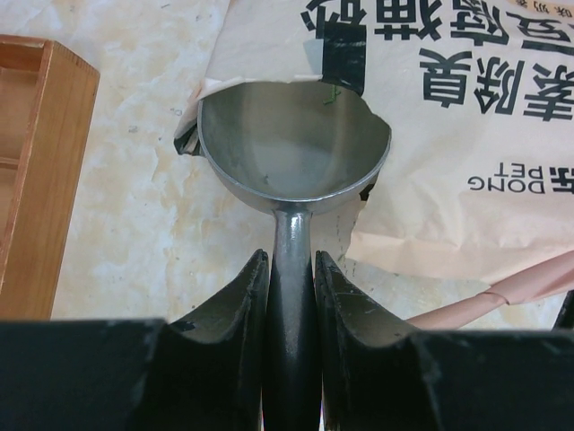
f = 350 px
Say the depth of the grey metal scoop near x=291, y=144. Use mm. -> 175 millimetres.
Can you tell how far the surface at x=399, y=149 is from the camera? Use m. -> 0.151 metres.
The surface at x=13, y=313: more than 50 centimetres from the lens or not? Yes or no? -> No.
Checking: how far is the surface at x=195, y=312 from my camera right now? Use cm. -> 8.7 centimetres.
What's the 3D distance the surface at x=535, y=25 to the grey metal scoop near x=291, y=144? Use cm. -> 12.5 centimetres.
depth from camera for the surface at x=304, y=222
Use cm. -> 13.5 centimetres.
